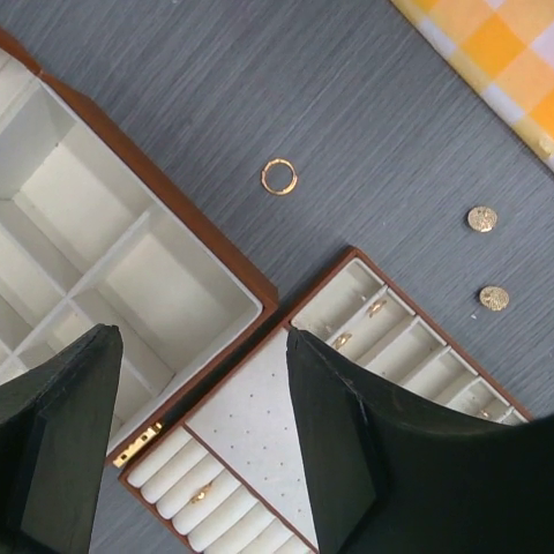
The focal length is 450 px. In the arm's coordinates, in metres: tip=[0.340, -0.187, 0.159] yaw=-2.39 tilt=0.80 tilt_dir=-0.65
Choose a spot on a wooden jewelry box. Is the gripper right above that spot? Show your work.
Wooden jewelry box: at (219, 478)
Spot straight below the gripper: (240, 288)
Offset right in the image ≈ -0.011 m
Offset up in the image ≈ -0.121 m
Image right, in the arm's axes = (cos(yaw), sin(yaw)) = (cos(-2.39), sin(-2.39)) = (-0.731, -0.683)
Image up, in the arm's axes = (-sin(yaw), cos(yaw)) = (0.683, -0.731)
Move = offset right · image right + offset up · image up = -0.011 · (-0.731, -0.683) + (-0.121) · (0.683, -0.731) = (-0.075, 0.096) m
Goal = tip + move = (0.340, -0.187) + (-0.075, 0.096) = (0.265, -0.091) m
Length of the move = √((-0.075)² + 0.096²) = 0.122 m
Lined up (within 0.02 m)? 0.122 ≥ 0.02, so no
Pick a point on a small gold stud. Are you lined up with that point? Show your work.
Small gold stud: at (481, 218)
Spot straight below the gripper: (240, 288)
Offset right in the image ≈ 0.139 m
Offset up in the image ≈ 0.043 m
Image right, in the arm's axes = (cos(yaw), sin(yaw)) = (cos(-2.39), sin(-2.39)) = (-0.731, -0.683)
Image up, in the arm's axes = (-sin(yaw), cos(yaw)) = (0.683, -0.731)
Move = offset right · image right + offset up · image up = 0.139 · (-0.731, -0.683) + 0.043 · (0.683, -0.731) = (-0.072, -0.126) m
Goal = tip + move = (0.340, -0.187) + (-0.072, -0.126) = (0.268, -0.313) m
Length of the move = √((-0.072)² + (-0.126)²) = 0.145 m
Lined up (within 0.02 m)? 0.145 ≥ 0.02, so no
